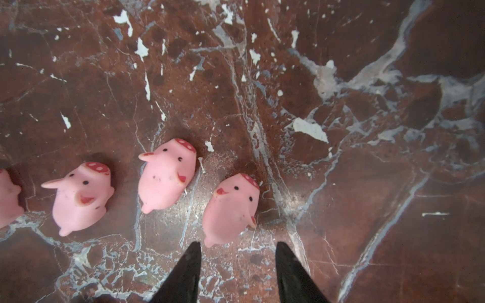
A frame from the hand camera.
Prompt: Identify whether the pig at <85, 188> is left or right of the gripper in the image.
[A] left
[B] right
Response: A

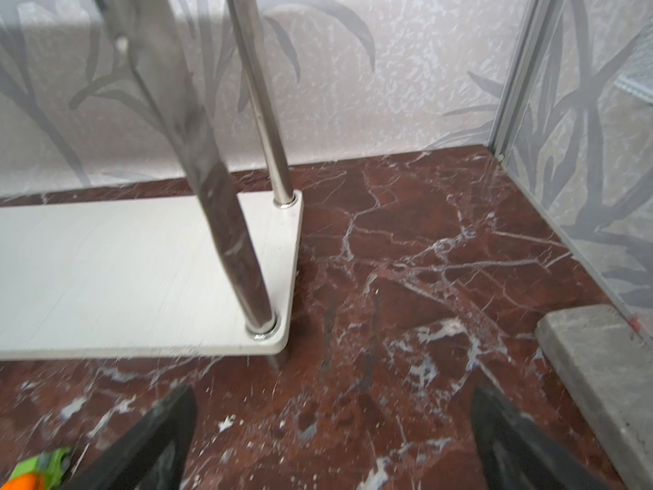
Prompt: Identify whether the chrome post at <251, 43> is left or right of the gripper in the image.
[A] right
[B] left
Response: B

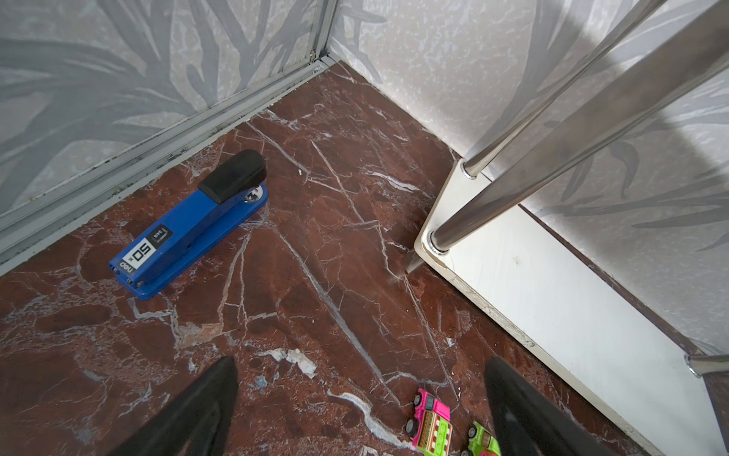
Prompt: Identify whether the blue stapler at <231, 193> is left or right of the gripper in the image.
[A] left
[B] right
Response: A

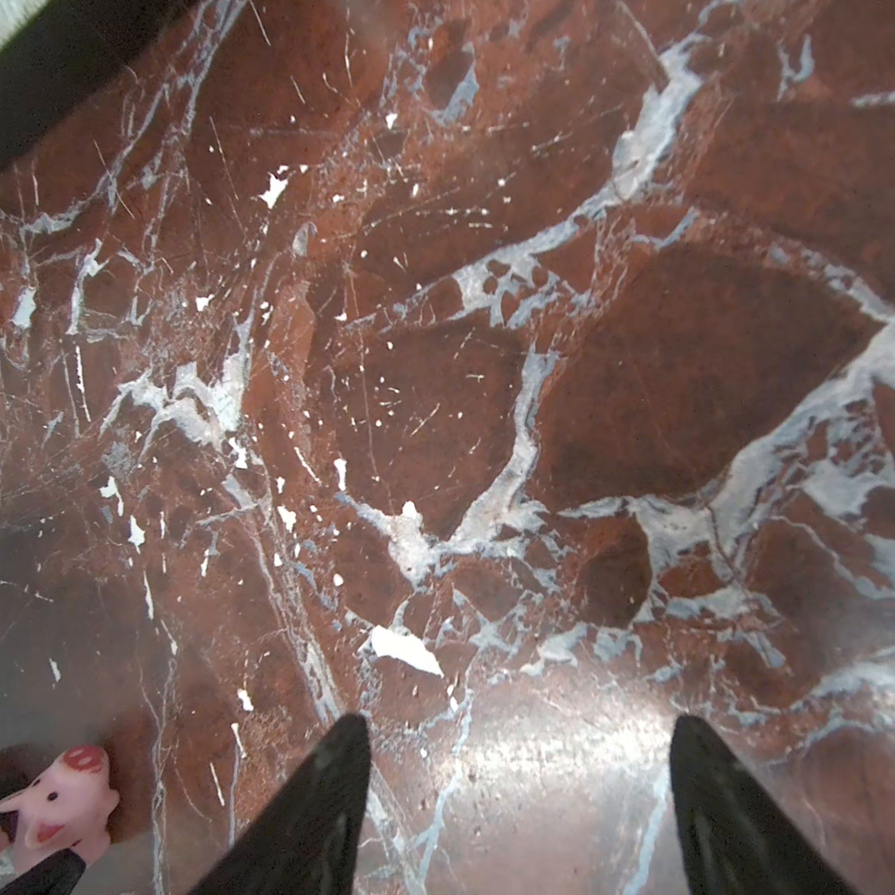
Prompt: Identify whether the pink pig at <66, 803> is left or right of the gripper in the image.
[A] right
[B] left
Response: B

